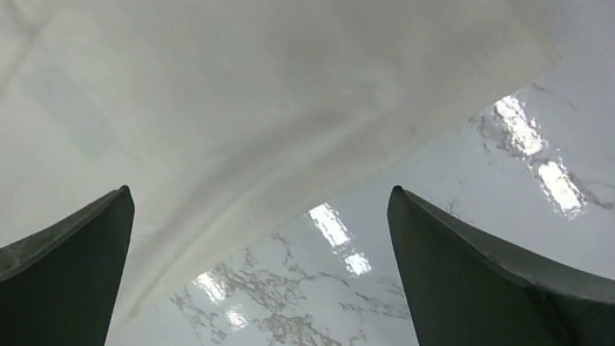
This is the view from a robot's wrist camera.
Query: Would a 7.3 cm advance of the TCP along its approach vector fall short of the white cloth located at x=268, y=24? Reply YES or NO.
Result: YES
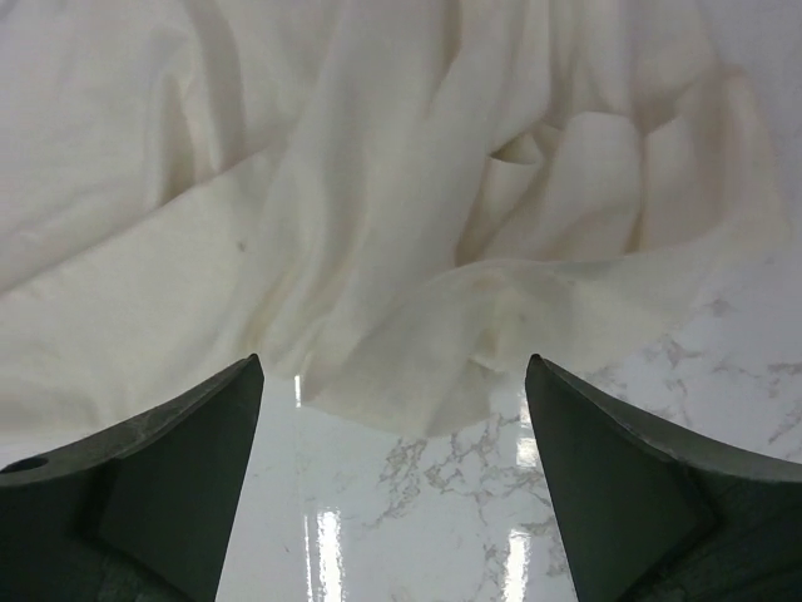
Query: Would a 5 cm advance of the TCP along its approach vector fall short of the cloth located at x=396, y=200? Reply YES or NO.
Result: YES
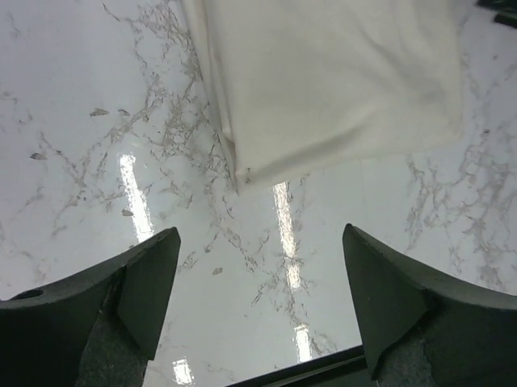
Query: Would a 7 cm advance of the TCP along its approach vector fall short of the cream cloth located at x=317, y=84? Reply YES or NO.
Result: YES
